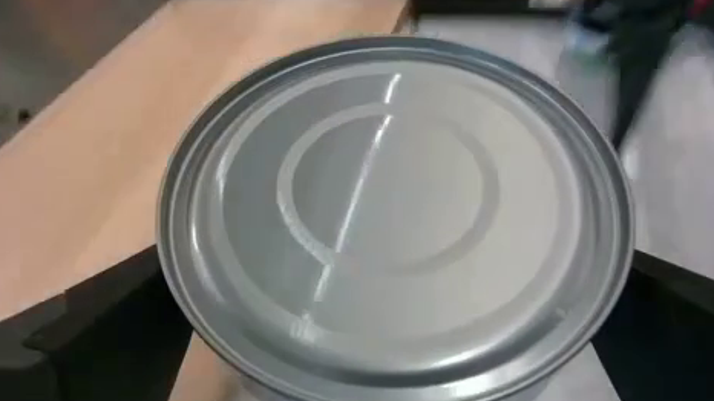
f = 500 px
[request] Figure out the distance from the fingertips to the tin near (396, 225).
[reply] I'd put it at 2.4 cm.
